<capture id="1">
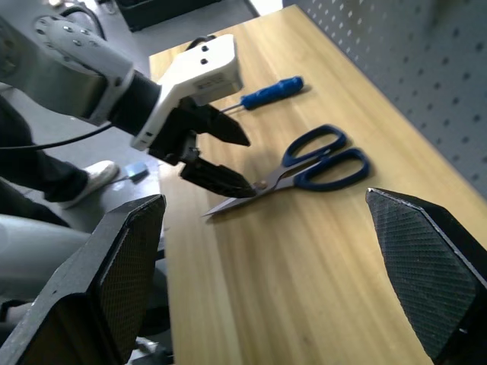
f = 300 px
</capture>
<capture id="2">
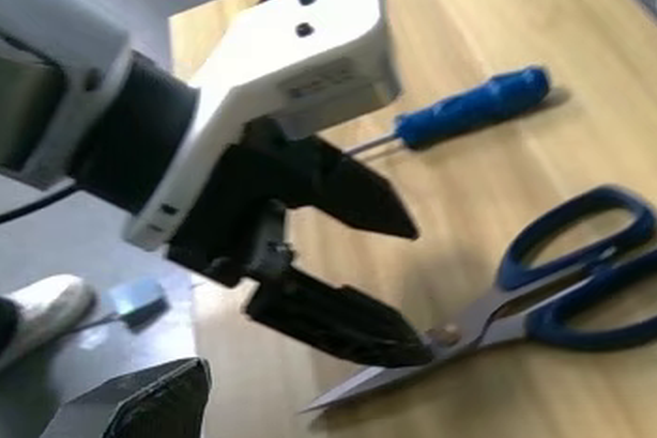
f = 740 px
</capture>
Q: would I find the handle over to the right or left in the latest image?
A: right
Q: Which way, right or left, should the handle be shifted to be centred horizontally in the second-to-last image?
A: left
